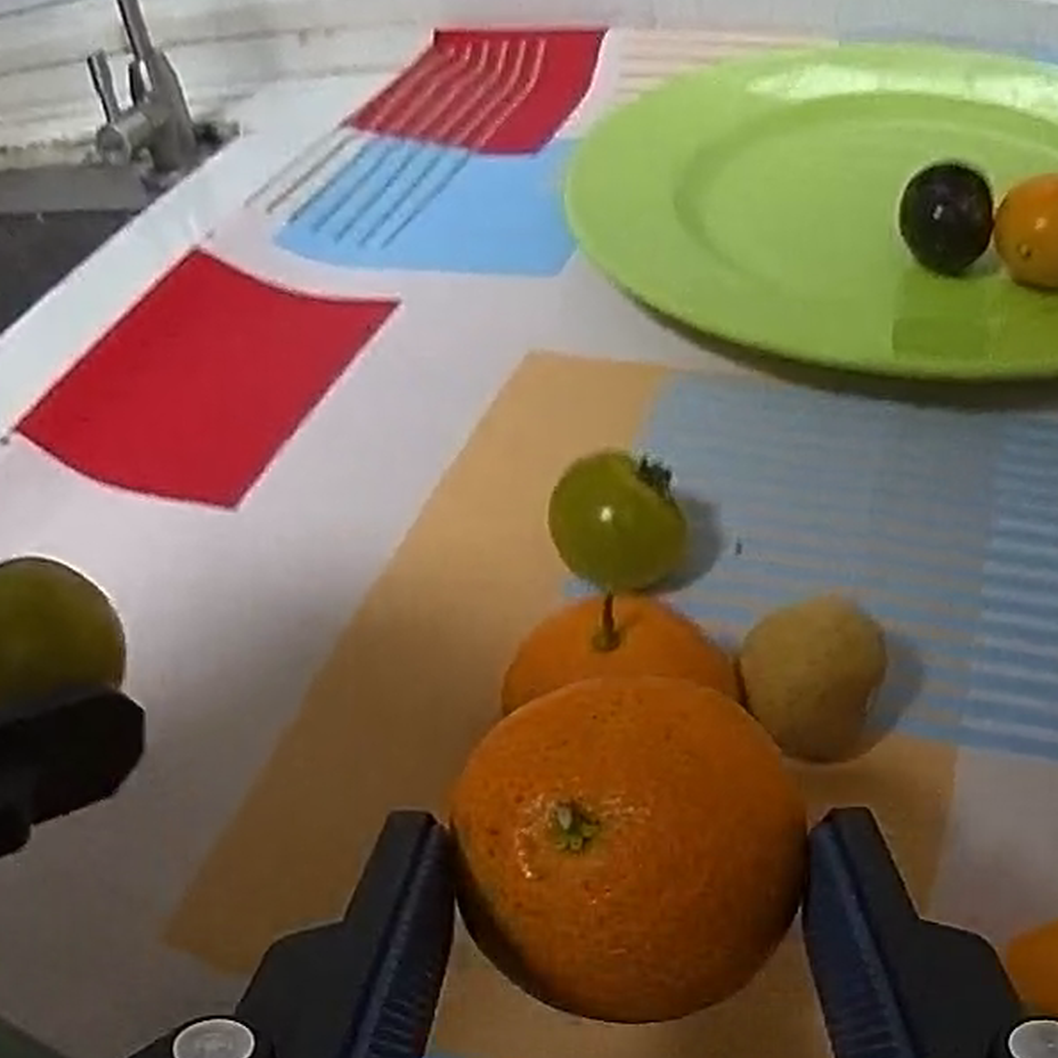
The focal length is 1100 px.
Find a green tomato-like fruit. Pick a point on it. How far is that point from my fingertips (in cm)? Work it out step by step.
Where the fingertips would meet: pixel (636, 845), depth ~ 12.9 cm
Green tomato-like fruit: pixel (617, 522), depth ~ 21.4 cm
Forward = object depth - fingertip depth = 21.4 - 12.9 = 8.5 cm
Right of the fingertips ~ -0.3 cm
Down from the fingertips ~ -4.0 cm
Distance = sqrt(forward**2 + right**2 + down**2) = sqrt(8.5**2 + (-0.3)**2 + (-4.0)**2) = 9.4 cm
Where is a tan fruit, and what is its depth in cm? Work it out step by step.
Location: (813, 674)
Edges: (813, 597), (813, 763)
Size in pixels = 763 - 597 = 166 px
Real size ~ 2.9 cm
Depth = focal length * real size / size in pixels = 1100 * 2.9 / 166 = 19.2 cm
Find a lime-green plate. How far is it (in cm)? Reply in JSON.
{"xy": [756, 211], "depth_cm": 32.9}
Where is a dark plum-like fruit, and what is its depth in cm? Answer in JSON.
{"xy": [946, 219], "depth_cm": 27.9}
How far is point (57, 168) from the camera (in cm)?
51.1
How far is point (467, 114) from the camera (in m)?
0.41
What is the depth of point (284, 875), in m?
0.19
